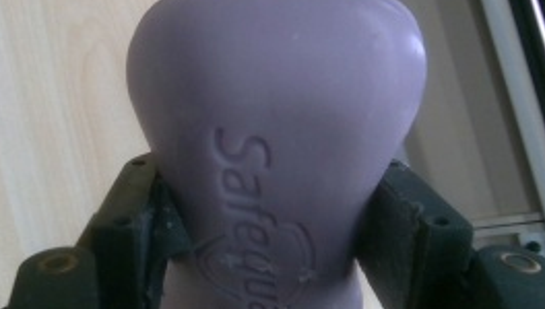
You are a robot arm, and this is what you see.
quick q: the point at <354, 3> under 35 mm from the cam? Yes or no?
No
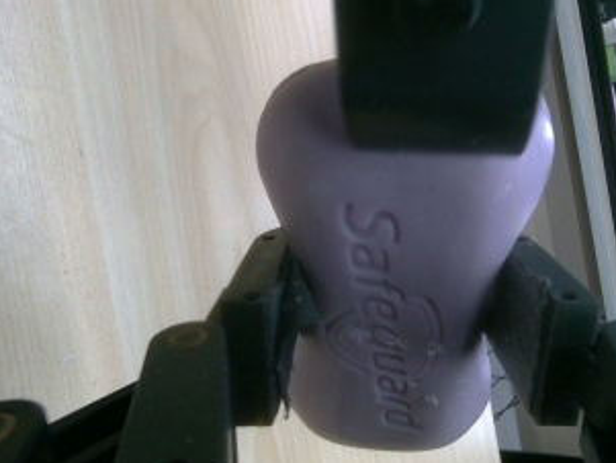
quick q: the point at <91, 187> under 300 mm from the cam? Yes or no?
Yes
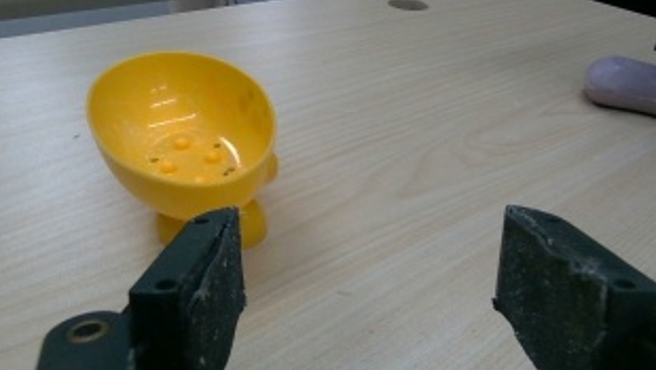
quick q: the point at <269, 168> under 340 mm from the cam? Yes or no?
Yes
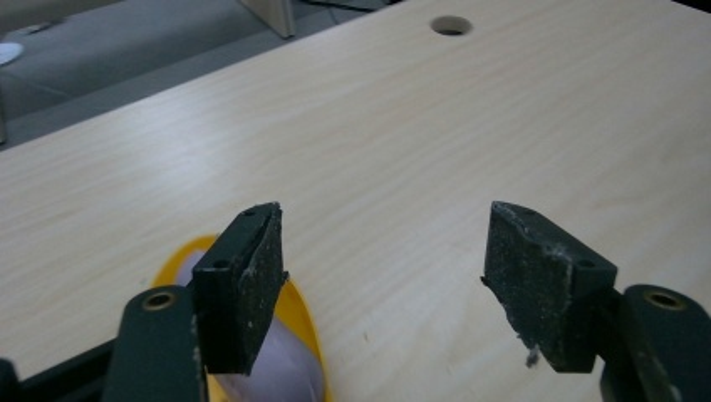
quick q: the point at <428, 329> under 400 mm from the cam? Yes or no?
Yes
